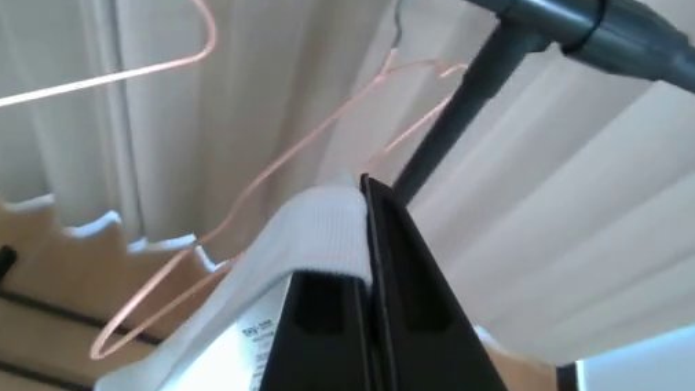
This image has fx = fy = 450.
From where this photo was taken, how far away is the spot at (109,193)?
1.140 m
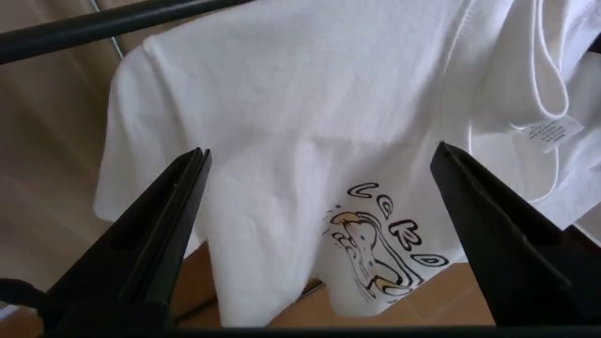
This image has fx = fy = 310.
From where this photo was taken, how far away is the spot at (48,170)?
0.747 m
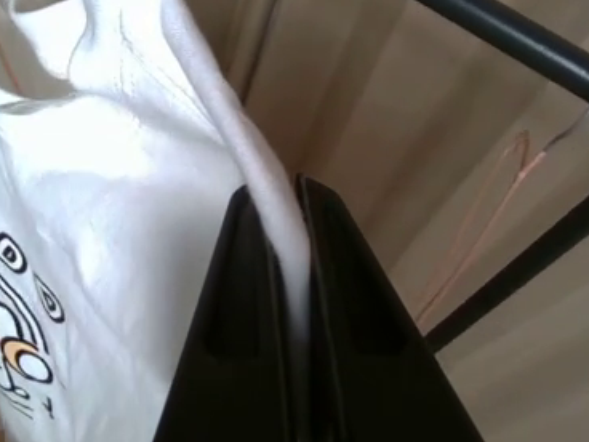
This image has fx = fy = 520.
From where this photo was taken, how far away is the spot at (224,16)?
0.822 m
